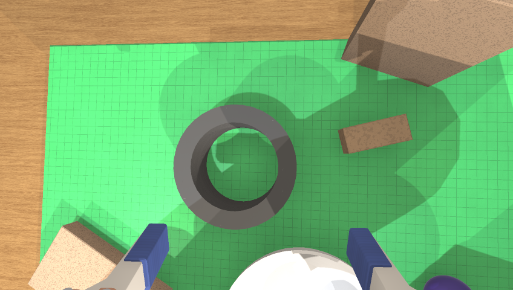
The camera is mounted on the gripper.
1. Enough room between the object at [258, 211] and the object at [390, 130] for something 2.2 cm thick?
Yes.
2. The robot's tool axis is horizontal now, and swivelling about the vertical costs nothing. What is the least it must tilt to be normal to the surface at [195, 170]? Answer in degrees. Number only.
0
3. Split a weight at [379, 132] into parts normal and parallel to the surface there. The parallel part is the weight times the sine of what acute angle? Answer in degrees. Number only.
0
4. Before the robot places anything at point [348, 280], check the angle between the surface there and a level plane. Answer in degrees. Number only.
59
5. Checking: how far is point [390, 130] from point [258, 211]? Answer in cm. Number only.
13.7
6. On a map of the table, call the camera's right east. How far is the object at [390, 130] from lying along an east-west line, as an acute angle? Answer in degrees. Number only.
13
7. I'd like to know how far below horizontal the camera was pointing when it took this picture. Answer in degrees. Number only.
84
